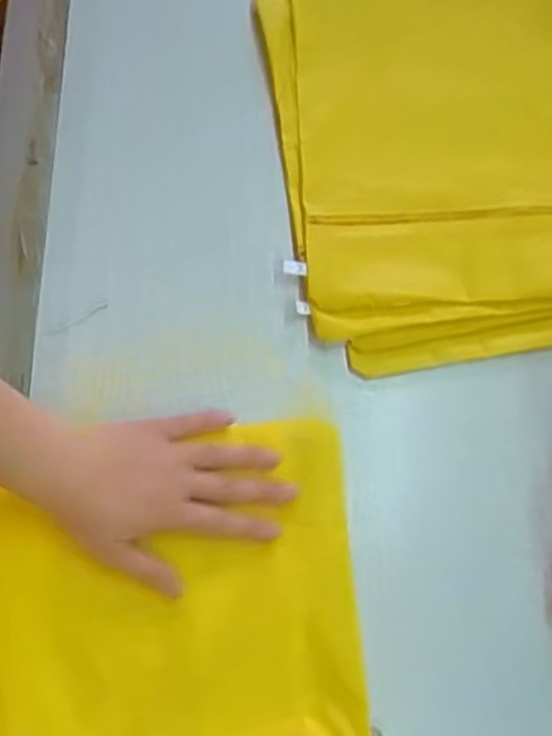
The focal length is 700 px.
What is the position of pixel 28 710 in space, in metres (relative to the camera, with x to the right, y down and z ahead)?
(-0.153, 0.212, 0.402)

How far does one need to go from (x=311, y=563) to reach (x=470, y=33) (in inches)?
16.42

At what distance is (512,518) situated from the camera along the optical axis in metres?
0.501

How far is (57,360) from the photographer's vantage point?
470mm

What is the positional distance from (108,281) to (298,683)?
30.0 cm

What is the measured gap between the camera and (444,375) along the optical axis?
0.521m

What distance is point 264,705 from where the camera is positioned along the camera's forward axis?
1.385 feet

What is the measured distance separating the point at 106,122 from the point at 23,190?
8.4 centimetres

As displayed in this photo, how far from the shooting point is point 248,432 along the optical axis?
47.6 centimetres

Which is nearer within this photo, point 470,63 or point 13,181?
point 13,181

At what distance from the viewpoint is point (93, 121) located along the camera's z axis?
53.8 cm

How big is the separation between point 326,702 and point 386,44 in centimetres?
47.0

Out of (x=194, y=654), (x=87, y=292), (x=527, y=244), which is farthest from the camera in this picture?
(x=527, y=244)

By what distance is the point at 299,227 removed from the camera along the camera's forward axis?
53.1 centimetres

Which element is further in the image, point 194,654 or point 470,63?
point 470,63

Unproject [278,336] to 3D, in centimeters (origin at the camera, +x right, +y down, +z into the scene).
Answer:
(-0.2, -2.1, 50.9)

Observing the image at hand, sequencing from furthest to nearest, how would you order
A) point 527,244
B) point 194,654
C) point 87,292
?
point 527,244 → point 87,292 → point 194,654

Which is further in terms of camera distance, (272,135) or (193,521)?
(272,135)

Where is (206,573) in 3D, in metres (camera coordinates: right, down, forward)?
(-0.047, 0.134, 0.449)

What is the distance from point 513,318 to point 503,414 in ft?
0.228

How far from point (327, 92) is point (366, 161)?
60mm

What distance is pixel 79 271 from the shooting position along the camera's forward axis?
0.501 meters

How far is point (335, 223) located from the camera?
53.6cm
